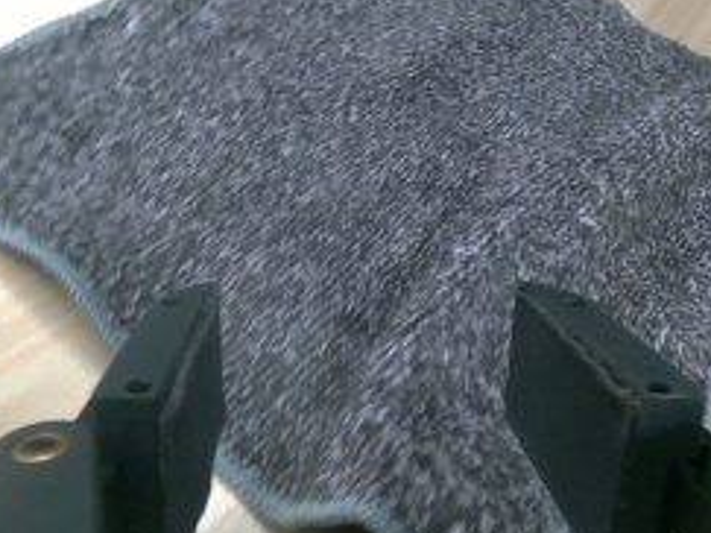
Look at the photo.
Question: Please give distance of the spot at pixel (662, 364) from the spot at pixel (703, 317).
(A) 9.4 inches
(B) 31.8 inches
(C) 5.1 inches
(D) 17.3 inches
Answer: (C) 5.1 inches

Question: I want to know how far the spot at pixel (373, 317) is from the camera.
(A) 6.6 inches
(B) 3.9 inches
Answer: (A) 6.6 inches

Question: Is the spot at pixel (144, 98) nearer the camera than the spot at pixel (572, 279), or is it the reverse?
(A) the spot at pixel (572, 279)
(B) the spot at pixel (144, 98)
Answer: (A) the spot at pixel (572, 279)

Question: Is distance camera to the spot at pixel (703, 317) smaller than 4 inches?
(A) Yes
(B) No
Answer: (B) No

